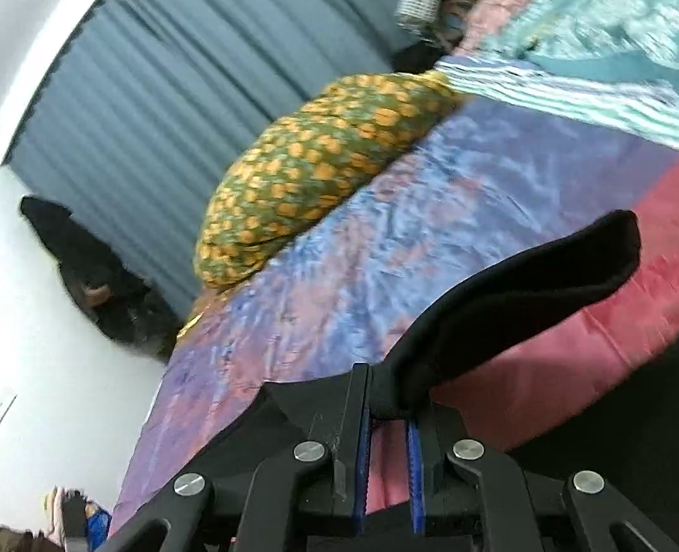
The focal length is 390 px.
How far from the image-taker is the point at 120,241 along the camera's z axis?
102.37 inches

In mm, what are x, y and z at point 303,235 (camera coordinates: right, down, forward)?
(-98, -108, 1054)

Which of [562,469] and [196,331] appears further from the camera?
[196,331]

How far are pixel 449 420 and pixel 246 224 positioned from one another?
102.3 centimetres

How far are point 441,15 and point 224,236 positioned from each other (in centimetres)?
167.7

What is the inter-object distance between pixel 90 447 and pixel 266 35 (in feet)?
8.56

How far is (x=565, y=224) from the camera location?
360mm

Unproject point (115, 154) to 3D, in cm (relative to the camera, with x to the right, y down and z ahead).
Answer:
(-156.9, -82.0, 229.6)

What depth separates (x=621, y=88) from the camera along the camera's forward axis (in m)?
0.41

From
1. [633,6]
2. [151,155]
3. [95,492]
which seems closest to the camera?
[633,6]

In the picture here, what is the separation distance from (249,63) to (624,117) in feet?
7.25

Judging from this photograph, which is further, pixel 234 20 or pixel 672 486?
pixel 234 20

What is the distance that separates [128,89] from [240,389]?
92.82 inches

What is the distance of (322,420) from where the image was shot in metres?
0.09

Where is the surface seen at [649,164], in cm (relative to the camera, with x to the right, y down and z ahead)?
(32.2, -11.9, 30.4)

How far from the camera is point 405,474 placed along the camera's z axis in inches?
11.48

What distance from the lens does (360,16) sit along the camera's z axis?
1.97 m

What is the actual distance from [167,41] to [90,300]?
1708 mm

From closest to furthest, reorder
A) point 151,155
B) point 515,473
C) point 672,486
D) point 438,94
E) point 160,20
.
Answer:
point 515,473 < point 672,486 < point 438,94 < point 160,20 < point 151,155

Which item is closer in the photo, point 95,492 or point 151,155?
point 95,492

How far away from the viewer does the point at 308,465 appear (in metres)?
0.07

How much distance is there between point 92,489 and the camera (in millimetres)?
1625

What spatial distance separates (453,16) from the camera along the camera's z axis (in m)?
1.72
